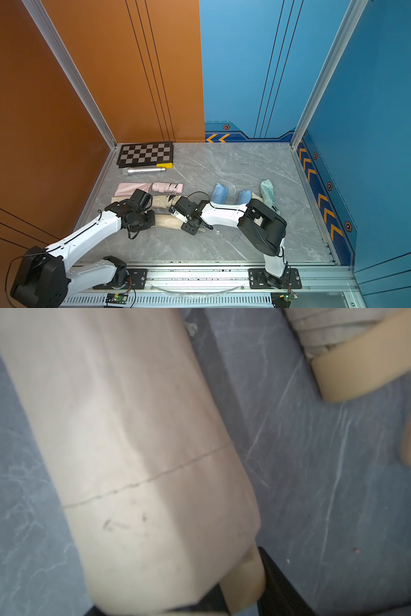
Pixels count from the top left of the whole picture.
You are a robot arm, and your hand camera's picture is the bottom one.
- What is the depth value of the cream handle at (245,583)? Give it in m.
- 0.067 meters
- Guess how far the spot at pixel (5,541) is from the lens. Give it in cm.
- 9.0 centimeters
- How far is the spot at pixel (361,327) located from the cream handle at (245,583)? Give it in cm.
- 10.7 centimeters
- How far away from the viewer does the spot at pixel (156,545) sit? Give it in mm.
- 53 millimeters
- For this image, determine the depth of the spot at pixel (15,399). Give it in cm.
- 8.3 centimeters
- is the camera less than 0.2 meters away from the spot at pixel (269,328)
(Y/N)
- Y
